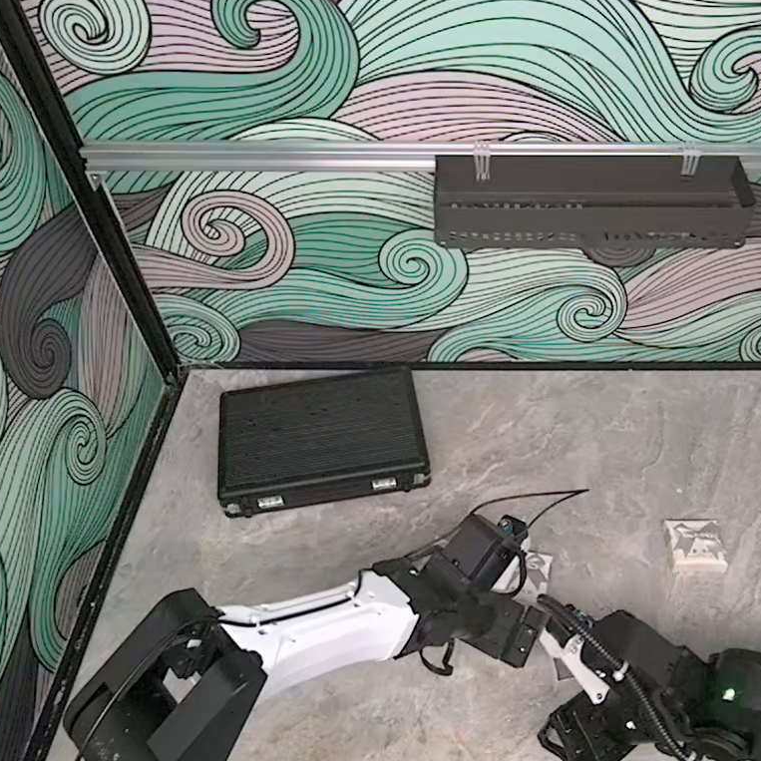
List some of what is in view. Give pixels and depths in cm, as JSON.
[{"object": "black corner frame post", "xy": [160, 338], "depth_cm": 120.4}, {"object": "black ribbed briefcase", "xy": [345, 436], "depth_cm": 104.7}]
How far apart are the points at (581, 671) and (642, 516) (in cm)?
25.6
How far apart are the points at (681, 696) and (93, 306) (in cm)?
93.9
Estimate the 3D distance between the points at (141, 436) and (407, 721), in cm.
66.2
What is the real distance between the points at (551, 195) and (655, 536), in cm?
49.3
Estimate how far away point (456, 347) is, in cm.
125.8
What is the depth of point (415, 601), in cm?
62.6
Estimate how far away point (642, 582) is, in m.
0.98
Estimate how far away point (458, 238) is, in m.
1.07
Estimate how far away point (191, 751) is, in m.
0.44
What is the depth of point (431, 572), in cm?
70.6
